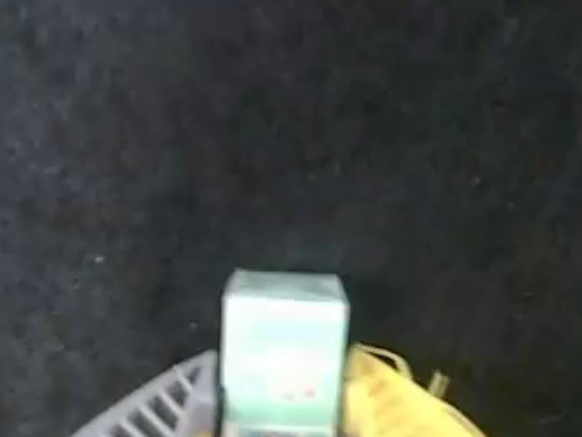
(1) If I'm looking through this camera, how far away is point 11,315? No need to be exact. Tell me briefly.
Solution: Close to 0.15 m.
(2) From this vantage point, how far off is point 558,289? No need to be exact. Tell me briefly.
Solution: I'd estimate 0.15 m.
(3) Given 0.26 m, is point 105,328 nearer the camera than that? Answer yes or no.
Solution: yes
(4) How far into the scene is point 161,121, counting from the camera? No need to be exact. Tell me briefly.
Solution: It's 0.14 m away.
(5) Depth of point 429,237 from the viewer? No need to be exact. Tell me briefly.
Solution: 0.15 m, roughly.
